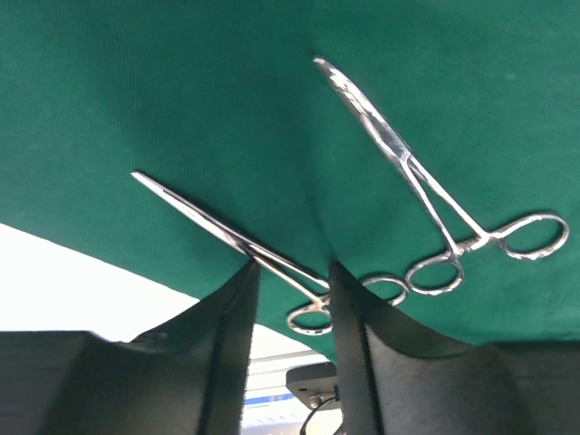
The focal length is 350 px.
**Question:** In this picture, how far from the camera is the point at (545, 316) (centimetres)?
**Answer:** 18.5 cm

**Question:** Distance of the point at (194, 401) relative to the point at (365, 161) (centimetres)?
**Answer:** 8.0 cm

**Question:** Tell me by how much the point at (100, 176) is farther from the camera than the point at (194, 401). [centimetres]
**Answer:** 5.1 cm

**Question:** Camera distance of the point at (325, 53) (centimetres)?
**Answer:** 8.4 cm

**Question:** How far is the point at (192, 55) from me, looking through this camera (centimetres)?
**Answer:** 8.3 cm

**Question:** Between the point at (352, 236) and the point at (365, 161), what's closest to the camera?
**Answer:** The point at (365, 161)

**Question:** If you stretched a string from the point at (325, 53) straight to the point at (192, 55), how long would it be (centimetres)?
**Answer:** 3.2 cm

